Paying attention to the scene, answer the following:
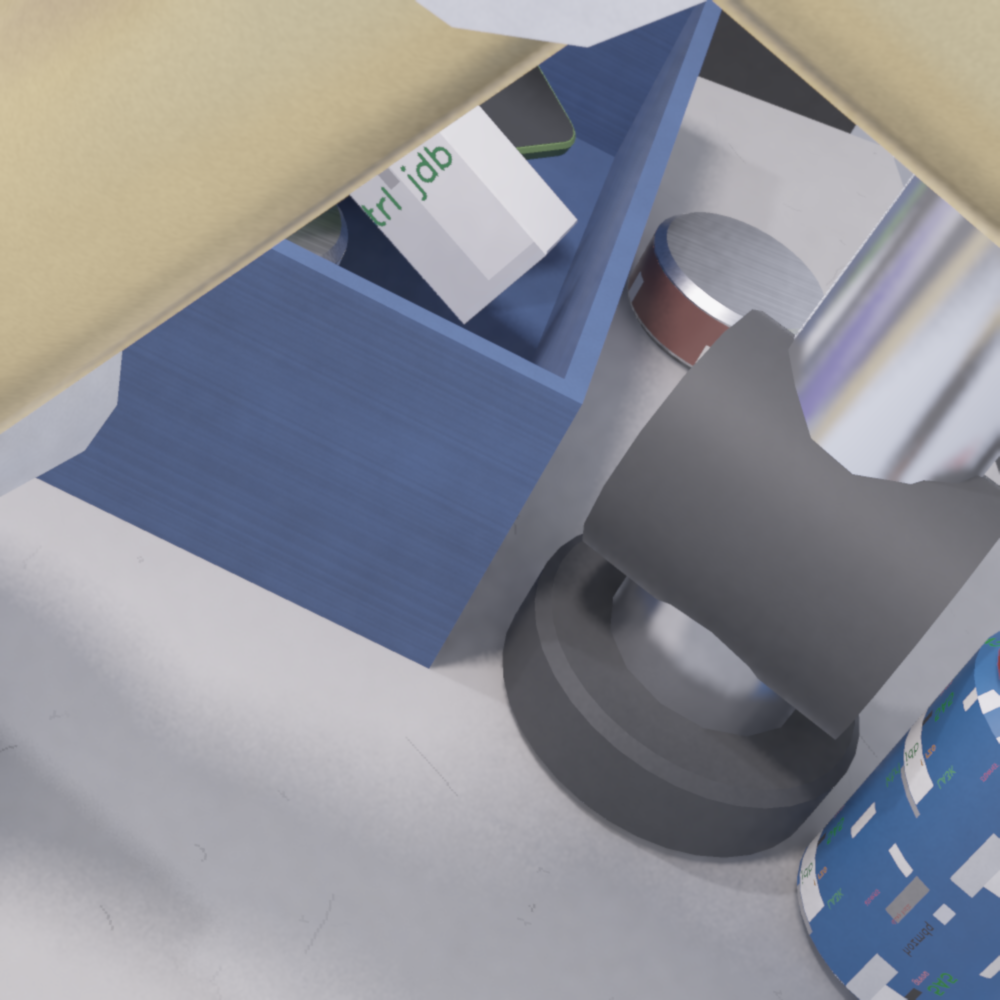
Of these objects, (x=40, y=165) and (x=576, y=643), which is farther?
(x=576, y=643)

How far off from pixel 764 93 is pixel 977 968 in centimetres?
67.7

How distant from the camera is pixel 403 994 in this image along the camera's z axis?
497mm

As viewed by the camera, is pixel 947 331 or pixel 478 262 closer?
pixel 947 331

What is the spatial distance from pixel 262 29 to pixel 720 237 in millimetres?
557

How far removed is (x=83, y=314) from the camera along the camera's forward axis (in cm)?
31.5

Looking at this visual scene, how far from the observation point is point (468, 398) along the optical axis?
0.523 metres

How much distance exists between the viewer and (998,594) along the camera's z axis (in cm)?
75.0

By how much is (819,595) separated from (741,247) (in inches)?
12.47

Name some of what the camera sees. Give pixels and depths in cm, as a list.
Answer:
- can (715, 282): 76.7 cm

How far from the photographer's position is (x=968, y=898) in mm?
518

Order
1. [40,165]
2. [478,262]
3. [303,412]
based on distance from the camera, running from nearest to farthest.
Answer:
[40,165] < [303,412] < [478,262]

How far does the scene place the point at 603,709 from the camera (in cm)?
55.6

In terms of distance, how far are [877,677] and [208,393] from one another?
0.213 metres

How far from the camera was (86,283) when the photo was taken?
30.7cm

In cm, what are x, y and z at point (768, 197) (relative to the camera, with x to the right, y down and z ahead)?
(13.6, -15.4, 92.0)

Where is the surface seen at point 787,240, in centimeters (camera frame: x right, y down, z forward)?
(14.2, -12.8, 89.6)

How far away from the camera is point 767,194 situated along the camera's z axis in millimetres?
922
